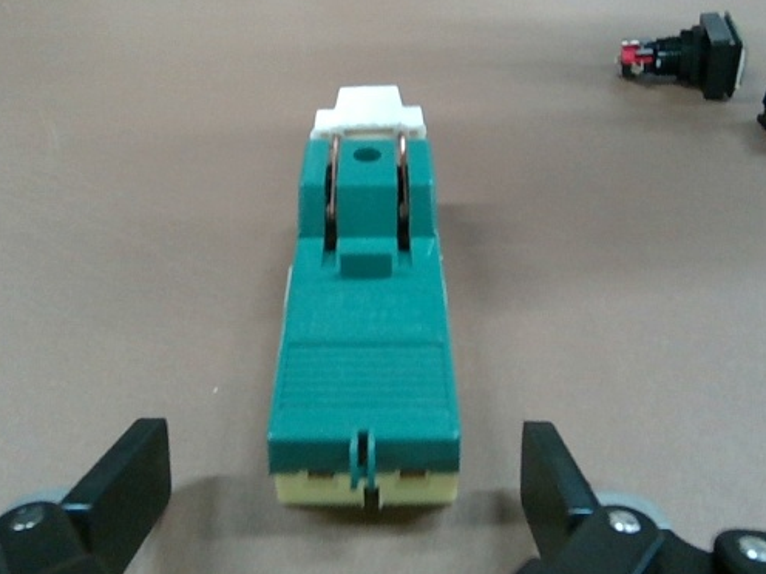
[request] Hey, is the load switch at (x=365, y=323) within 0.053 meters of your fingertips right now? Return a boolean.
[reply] true
